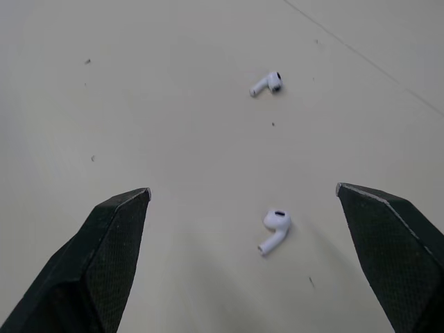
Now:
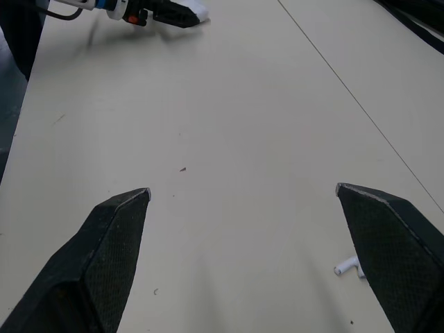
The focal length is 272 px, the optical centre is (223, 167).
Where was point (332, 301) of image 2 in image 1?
[254, 113]
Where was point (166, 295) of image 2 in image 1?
[101, 154]
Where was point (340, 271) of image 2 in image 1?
[254, 91]
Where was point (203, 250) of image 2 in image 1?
[126, 113]
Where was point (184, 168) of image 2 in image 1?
[87, 59]
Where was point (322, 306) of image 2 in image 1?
[246, 119]
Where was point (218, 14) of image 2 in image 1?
out of view
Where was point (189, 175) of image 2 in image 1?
[94, 63]
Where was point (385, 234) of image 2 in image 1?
on the gripper
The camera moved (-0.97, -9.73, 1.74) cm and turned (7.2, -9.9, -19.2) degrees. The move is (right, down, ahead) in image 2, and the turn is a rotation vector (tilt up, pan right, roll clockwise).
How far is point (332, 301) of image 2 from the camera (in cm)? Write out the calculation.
In image 1: (254, 113)
Lens distortion: small
With the camera's turn undone = (254, 113) rotated by (-7.2, 9.9, 19.2) degrees = (312, 167)
Disparity in y = 167 − 301 = -134 px
Pixels from centre = 167 − 167 = 0 px
Depth = (focal length × move down − pixels from centre × move ahead) ÷ disparity = (272 × (-9.73) − 0 × 1.74) ÷ (-134) = (-2646.56 − 0) ÷ (-134) = -2646.56 ÷ (-134) = 19.8 cm
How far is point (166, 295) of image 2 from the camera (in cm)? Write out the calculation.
In image 1: (101, 154)
Lens distortion: small
With the camera's turn undone = (101, 154) rotated by (-7.2, 9.9, 19.2) degrees = (158, 158)
Disparity in y = 158 − 295 = -137 px
Pixels from centre = 158 − 167 = -9 px
Depth = (focal length × move down − pixels from centre × move ahead) ÷ disparity = (272 × (-9.73) − (-9) × 1.74) ÷ (-137) = (-2646.56 − (-15.66)) ÷ (-137) = -2630.9 ÷ (-137) = 19.2 cm
